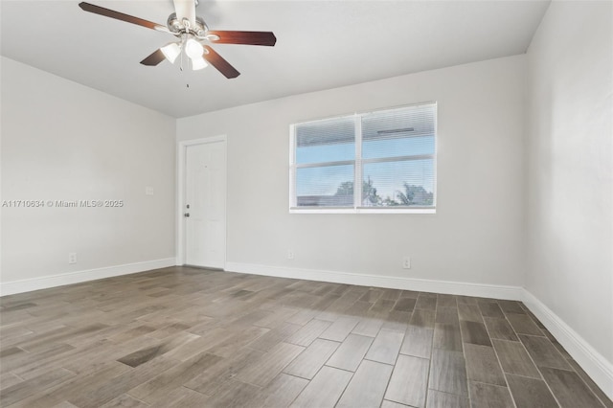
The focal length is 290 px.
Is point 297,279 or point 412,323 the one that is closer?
point 412,323

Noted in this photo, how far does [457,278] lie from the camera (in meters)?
3.25

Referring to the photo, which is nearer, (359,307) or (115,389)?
(115,389)

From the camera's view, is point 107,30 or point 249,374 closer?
point 249,374

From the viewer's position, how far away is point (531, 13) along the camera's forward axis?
243 centimetres

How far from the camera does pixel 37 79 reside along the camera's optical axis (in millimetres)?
3467

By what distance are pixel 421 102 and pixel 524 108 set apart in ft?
3.31

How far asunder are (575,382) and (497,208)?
1.86 m

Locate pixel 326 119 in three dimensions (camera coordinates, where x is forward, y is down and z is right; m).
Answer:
(4.02, -1.16, 0.27)

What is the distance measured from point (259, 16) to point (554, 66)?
240cm

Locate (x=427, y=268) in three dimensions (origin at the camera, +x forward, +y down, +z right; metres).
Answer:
(3.38, 0.75, 1.40)

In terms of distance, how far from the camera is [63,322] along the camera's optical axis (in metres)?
2.46

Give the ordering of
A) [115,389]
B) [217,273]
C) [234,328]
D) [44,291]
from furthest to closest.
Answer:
[217,273] > [44,291] > [234,328] > [115,389]

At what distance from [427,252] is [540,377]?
1.81 metres

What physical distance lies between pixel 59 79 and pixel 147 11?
219cm

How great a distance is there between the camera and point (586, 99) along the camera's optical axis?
5.94ft

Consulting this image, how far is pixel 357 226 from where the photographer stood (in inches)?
147

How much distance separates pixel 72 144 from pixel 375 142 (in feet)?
12.9

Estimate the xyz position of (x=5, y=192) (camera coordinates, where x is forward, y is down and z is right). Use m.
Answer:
(3.23, -0.13, -3.31)

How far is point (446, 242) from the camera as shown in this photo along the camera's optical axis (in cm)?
331

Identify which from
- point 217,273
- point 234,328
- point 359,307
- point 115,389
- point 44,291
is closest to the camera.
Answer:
point 115,389

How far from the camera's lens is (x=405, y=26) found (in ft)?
8.55

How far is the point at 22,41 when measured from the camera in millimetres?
2885
